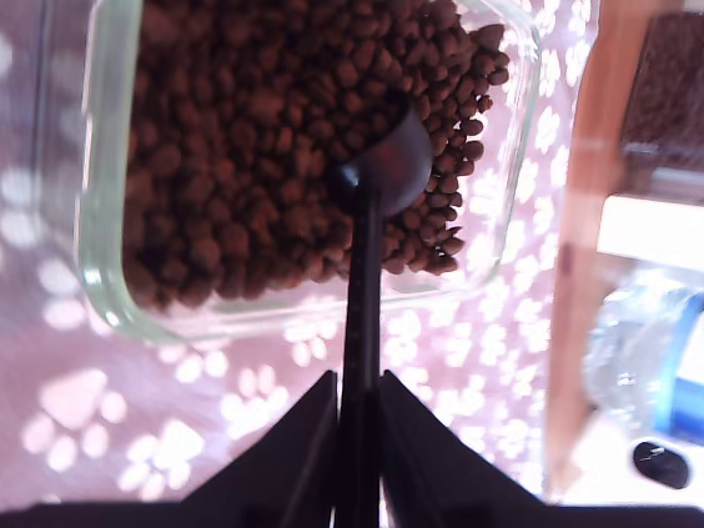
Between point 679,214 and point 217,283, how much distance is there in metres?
0.481

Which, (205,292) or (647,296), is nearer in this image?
(205,292)

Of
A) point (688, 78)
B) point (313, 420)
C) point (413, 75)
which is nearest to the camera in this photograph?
point (313, 420)

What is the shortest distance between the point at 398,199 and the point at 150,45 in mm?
92

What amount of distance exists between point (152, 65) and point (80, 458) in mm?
130

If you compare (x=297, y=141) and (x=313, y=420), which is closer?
(x=313, y=420)

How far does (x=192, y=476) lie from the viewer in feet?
0.739

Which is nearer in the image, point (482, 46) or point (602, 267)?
point (482, 46)

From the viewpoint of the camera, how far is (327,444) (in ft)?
0.339

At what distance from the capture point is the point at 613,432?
0.621 m

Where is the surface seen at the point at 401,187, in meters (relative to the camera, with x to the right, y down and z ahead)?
(0.017, -0.026, 0.193)

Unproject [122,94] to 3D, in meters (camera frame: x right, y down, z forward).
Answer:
(-0.045, -0.033, 0.111)

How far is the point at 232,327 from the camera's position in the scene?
0.484ft

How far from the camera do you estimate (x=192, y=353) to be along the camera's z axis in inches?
8.38

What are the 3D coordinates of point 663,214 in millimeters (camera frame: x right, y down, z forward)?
(280, -45, 512)

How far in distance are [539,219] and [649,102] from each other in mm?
194

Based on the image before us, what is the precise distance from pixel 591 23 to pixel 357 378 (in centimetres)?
37.9

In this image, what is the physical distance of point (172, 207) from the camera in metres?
0.144

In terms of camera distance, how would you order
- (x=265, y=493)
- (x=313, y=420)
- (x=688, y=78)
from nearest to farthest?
(x=265, y=493)
(x=313, y=420)
(x=688, y=78)

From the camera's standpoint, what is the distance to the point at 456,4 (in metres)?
0.202

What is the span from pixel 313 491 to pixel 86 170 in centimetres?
7.5

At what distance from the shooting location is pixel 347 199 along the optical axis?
0.602 ft

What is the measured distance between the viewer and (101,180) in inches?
4.46
